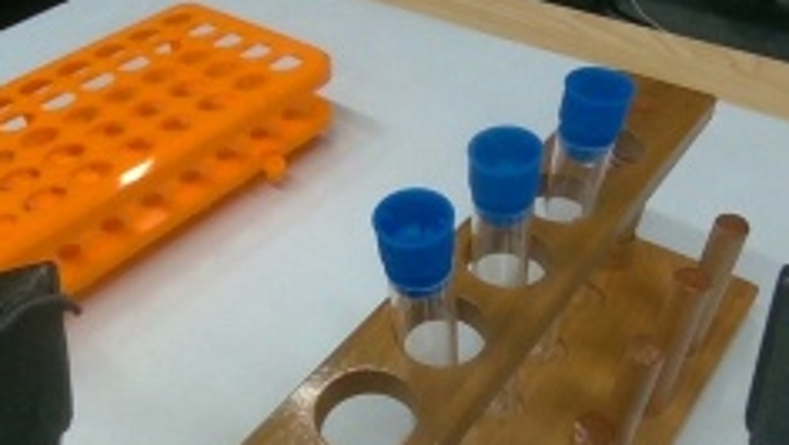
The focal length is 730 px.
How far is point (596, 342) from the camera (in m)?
0.25
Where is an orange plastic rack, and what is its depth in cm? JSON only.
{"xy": [81, 162], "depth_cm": 31.0}
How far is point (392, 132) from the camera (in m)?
0.39
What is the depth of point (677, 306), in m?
0.20
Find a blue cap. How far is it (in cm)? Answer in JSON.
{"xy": [416, 212], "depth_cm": 14.9}
